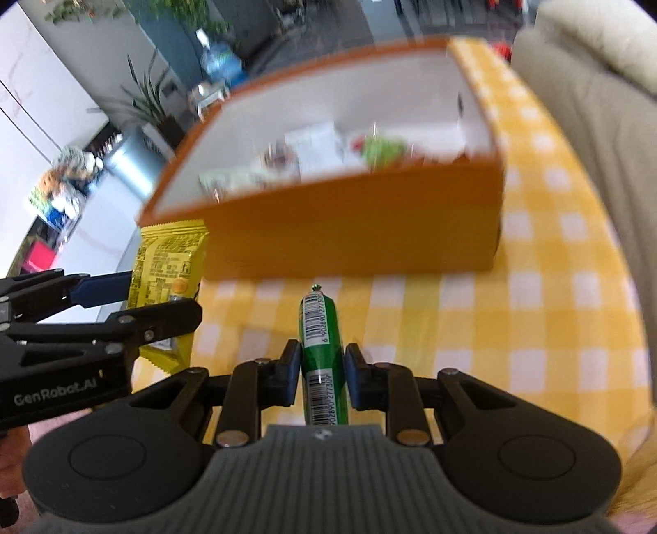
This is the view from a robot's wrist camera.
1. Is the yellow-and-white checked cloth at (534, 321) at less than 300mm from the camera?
yes
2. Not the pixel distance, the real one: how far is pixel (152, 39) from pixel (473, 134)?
about 2451mm
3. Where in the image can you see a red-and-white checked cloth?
not found
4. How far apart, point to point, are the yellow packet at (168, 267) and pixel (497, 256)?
about 232mm
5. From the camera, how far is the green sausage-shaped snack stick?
about 133mm
